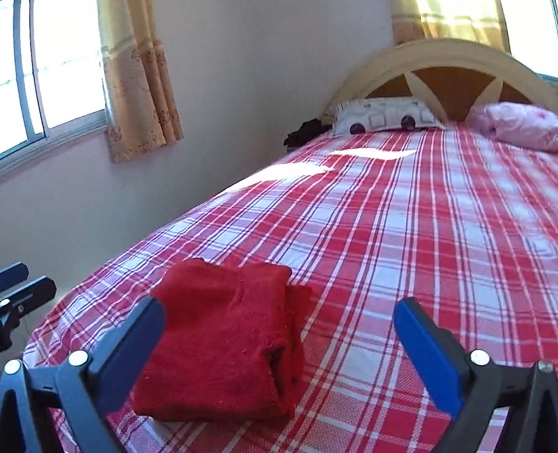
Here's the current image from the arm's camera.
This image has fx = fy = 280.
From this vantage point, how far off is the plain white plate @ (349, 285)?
not visible
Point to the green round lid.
not visible
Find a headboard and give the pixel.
(456, 63)
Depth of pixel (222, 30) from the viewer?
157cm
